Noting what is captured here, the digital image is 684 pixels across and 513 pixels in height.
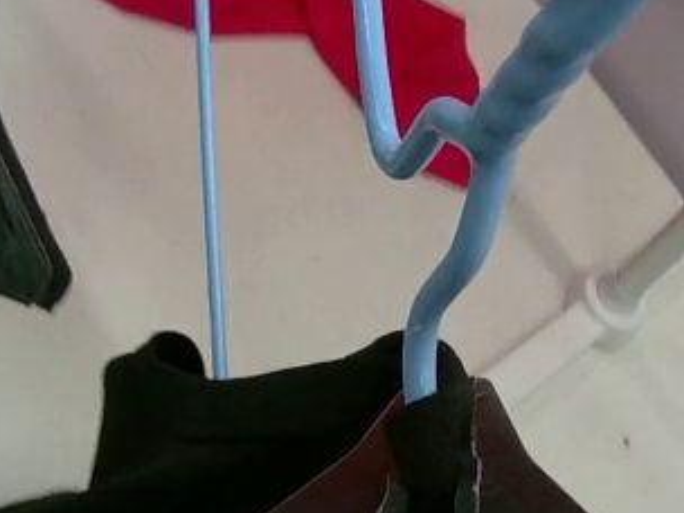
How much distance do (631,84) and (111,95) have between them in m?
0.44

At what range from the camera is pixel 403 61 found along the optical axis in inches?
28.18

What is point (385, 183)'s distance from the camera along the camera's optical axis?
67.4 centimetres

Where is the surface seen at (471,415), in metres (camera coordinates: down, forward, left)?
(0.022, 0.118, -0.018)

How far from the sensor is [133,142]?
2.032 ft

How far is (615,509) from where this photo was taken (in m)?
0.58

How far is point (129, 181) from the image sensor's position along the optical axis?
23.73 inches

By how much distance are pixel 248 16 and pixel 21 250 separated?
0.46 meters

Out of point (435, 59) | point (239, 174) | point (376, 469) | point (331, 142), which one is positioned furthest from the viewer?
point (435, 59)

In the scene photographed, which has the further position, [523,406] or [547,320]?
[547,320]

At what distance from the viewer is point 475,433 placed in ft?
0.36

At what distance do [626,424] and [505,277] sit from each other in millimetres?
143

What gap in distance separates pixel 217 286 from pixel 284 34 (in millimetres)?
240

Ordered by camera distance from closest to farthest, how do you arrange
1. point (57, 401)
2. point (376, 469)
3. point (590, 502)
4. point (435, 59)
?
point (376, 469)
point (57, 401)
point (590, 502)
point (435, 59)

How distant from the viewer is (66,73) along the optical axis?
63.2 cm

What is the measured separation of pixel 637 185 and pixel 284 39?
331 millimetres

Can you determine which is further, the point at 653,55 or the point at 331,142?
the point at 653,55

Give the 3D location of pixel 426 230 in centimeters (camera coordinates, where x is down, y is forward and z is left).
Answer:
(-1.9, 66.2, -6.4)

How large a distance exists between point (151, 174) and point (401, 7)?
0.857 ft

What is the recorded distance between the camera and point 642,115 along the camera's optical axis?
0.78 meters

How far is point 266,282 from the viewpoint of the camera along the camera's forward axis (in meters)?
0.59

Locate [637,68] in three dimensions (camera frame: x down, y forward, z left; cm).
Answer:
(-16.9, 76.4, -26.3)
